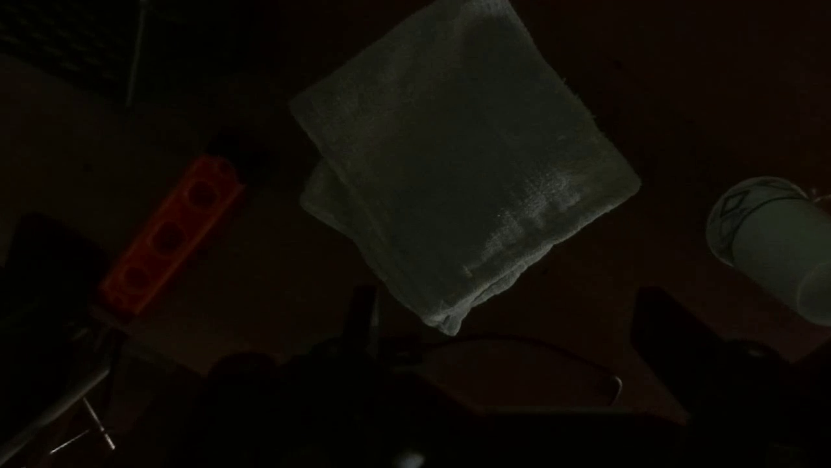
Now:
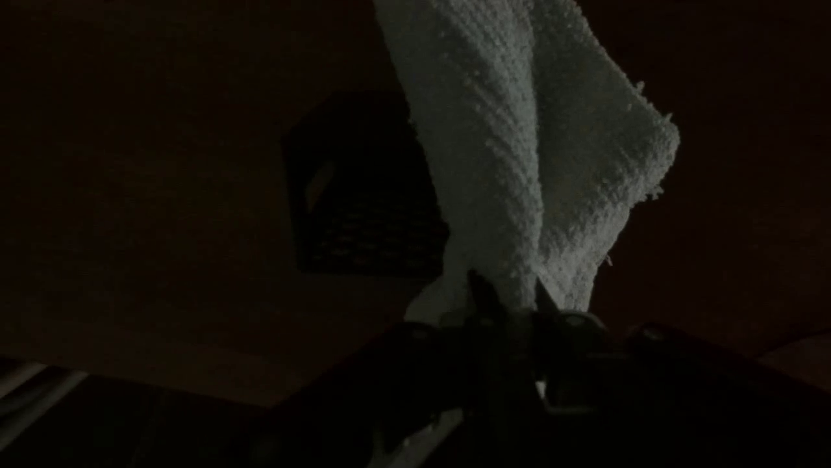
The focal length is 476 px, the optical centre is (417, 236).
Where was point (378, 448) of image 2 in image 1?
on the gripper
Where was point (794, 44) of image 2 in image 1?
[536, 22]
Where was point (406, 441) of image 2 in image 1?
on the gripper
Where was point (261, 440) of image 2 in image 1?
on the gripper
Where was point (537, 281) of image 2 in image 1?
on the gripper
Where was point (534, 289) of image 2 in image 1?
on the gripper
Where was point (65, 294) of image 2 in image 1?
out of view
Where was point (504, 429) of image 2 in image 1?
on the gripper
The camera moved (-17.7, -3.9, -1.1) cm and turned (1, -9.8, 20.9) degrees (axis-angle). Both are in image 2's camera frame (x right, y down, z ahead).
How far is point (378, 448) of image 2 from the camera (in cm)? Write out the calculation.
In image 1: it moves with the camera, so can't triangulate
Depth by eye ≈ 10.5 cm
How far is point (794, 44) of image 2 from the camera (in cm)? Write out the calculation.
In image 1: (536, 22)
Lens distortion: small
With the camera's turn undone = (536, 22) rotated by (-1, 9.8, -20.9) degrees = (536, -22)
Parallax in x = 536 - 794 = -258 px
Pixels from centre = 536 - 417 = 119 px
Depth = (focal length × move right - pixels from centre × move ahead) / parallax = (476 × (-17.7) - 119 × (-1.1)) / (-258) = (-8425.2 - (-130.9)) / (-258) = -8294.3 / (-258) = 32.1 cm
